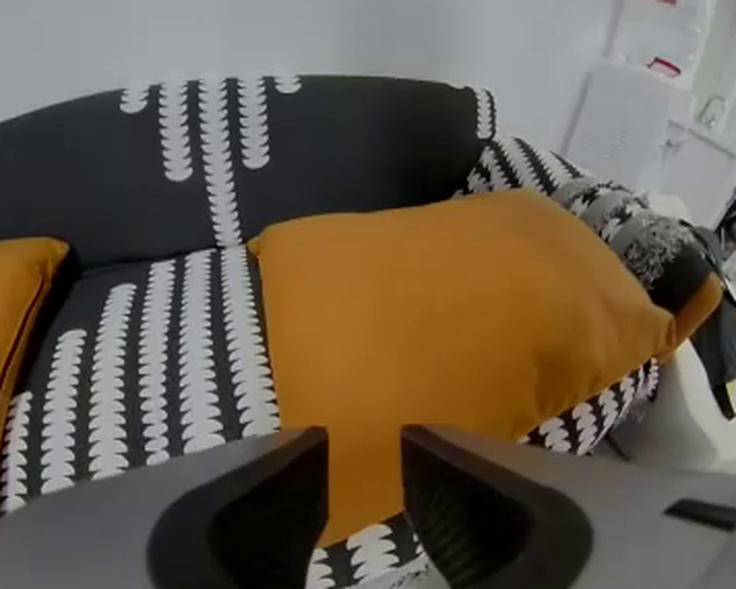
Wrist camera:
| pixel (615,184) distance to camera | 49.2cm |
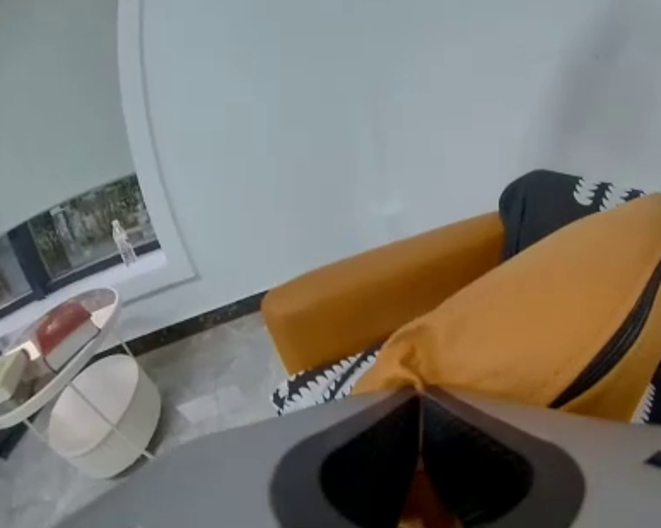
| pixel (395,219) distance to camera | 107.5cm |
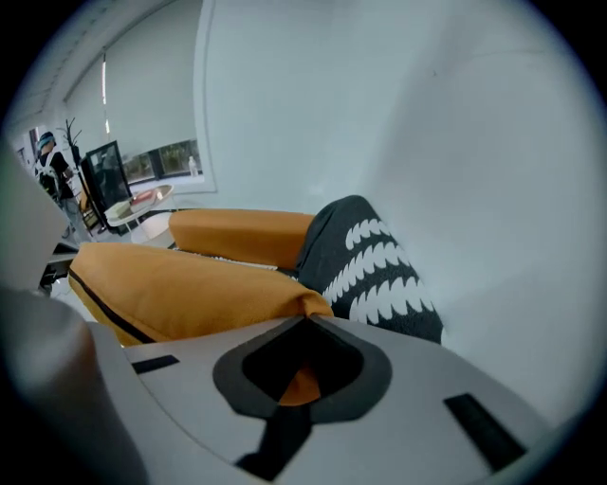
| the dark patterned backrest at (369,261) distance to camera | 19.7cm |
